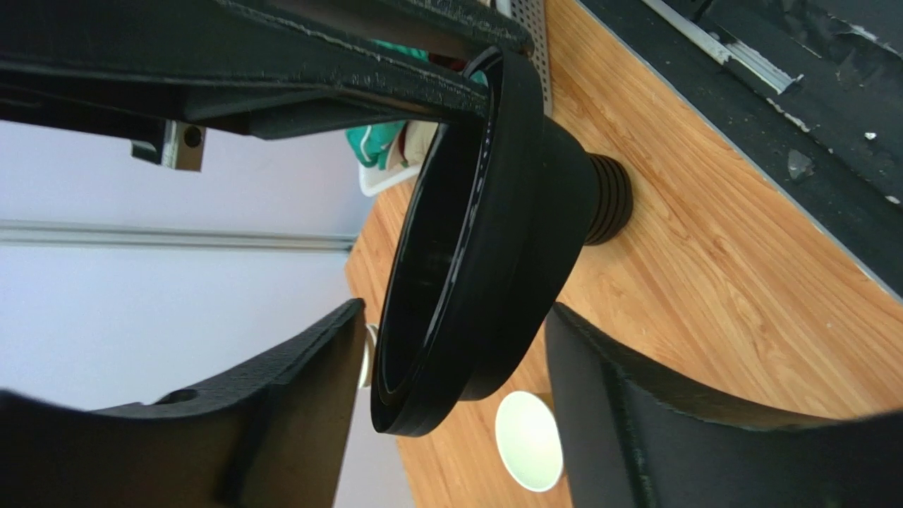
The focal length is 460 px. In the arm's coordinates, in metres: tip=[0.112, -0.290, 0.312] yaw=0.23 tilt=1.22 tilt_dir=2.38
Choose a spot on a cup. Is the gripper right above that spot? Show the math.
Cup: at (530, 439)
Spot straight below the gripper: (455, 316)
Offset right in the picture: about -0.224 m, after correcting for the viewing angle (in raw pixels, the point is right of the landing spot)
Offset up in the picture: about -0.155 m
Picture right, in the arm's axes = (cos(yaw), sin(yaw)) = (cos(0.23), sin(0.23)) = (0.974, 0.228)
Picture up, in the arm's axes = (-sin(yaw), cos(yaw)) = (-0.228, 0.974)
Move = offset right * picture right + offset up * picture up = -0.224 * (0.974, 0.228) + (-0.155) * (-0.228, 0.974) = (-0.183, -0.202) m
Goal = tip + move = (0.112, -0.290) + (-0.183, -0.202) = (-0.071, -0.492) m
Length of the move = sqrt((-0.183)^2 + (-0.202)^2) = 0.273 m
Lined up (within 0.02 m)? 0.273 >= 0.02, so no
